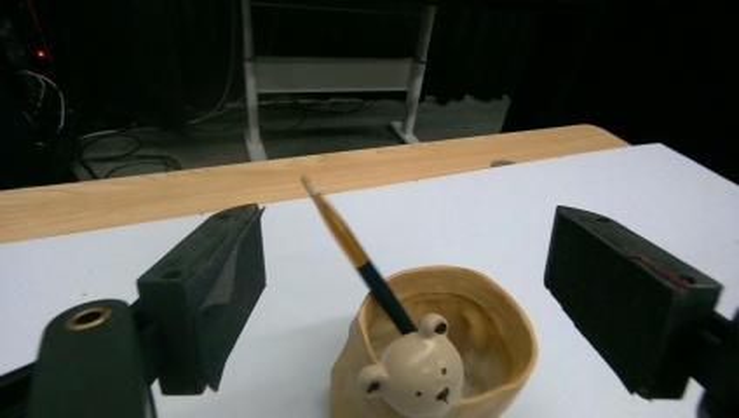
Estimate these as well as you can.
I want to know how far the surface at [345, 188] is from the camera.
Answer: 38.1 cm
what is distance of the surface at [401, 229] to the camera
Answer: 32.0 cm
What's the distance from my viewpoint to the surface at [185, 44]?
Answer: 142.5 cm
